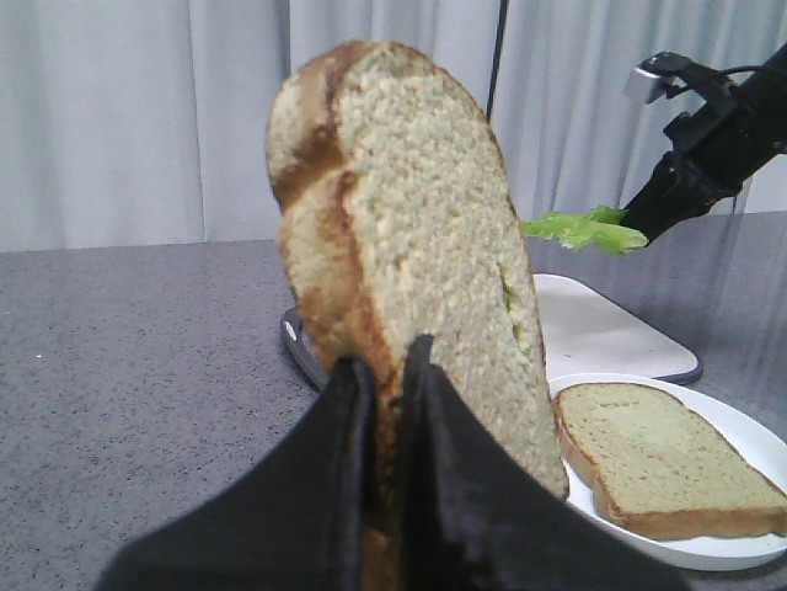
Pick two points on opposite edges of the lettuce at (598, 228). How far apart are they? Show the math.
Real size ≈ 9.4 cm
Opposite edges: (533, 220), (642, 234)
Size in pixels = √((642 - 533)² + (234 - 220)²) = 110 px
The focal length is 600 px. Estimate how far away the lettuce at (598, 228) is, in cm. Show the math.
Depth = focal length × real size / size in pixels = 600 × 9.4 / 110 = 51.3 cm
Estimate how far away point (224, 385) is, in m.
0.480
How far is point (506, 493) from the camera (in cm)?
7.2
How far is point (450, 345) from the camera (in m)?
0.133
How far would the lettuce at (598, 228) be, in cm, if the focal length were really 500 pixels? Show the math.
Depth = focal length × real size / size in pixels = 500 × 9.4 / 110 = 42.7 cm
